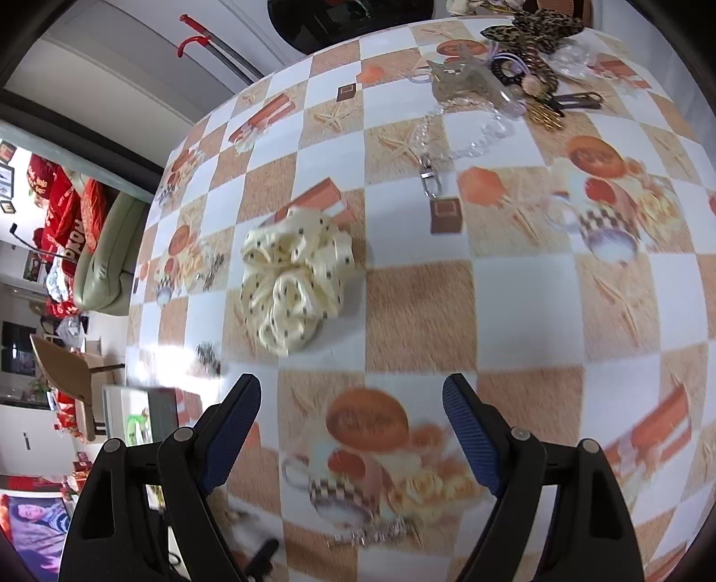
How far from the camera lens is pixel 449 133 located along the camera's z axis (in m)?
0.165

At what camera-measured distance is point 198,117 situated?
24.60 inches

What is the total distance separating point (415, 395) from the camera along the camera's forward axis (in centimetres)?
14.8

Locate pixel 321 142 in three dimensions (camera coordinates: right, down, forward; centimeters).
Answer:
(-2.6, -14.6, 21.4)

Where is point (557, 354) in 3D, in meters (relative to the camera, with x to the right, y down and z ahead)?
(0.113, 0.026, 0.118)

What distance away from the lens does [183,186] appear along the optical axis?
0.316m

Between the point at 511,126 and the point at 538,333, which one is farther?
the point at 511,126

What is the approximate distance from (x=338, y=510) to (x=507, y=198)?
233mm

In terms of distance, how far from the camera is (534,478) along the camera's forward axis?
0.049 meters

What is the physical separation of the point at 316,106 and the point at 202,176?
175 mm

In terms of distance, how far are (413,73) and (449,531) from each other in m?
0.366

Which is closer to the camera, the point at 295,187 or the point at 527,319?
the point at 527,319

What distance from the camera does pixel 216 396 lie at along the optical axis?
0.704 feet

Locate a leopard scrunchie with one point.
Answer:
(528, 49)

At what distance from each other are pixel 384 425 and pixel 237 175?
27.7 cm

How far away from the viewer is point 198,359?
0.233m

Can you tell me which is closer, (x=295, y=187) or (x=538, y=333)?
(x=538, y=333)

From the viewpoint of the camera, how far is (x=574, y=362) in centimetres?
11.2
